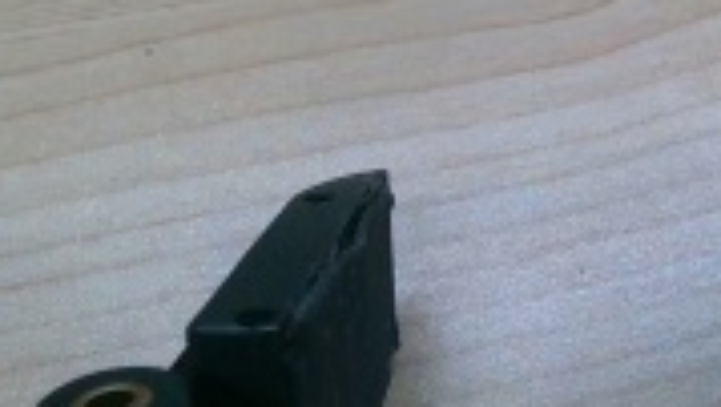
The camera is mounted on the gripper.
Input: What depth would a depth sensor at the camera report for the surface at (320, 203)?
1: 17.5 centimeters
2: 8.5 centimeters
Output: 2
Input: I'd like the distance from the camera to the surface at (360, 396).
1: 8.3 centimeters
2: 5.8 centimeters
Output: 1
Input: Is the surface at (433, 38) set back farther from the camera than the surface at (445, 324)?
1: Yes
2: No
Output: 1
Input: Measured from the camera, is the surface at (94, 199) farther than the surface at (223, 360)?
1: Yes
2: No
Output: 1
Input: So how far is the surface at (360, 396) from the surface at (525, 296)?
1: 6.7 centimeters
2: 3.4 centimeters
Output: 2
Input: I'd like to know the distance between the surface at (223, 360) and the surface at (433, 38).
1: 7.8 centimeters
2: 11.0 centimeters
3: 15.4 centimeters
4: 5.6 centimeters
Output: 1
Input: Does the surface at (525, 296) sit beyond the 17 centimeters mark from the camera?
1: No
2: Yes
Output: 1
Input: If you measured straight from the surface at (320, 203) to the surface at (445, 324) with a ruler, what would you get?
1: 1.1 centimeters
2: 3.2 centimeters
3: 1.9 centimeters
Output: 2
